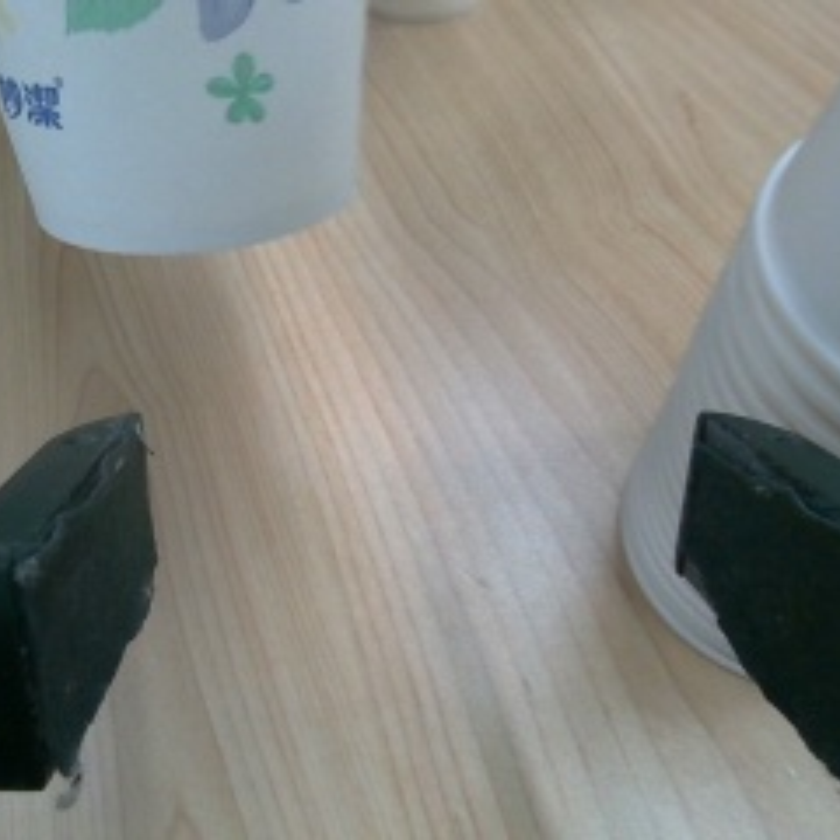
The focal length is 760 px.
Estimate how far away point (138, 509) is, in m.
0.093
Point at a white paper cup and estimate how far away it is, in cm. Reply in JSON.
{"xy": [180, 103], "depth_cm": 9.4}
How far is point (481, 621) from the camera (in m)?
0.178
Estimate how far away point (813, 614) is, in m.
0.074
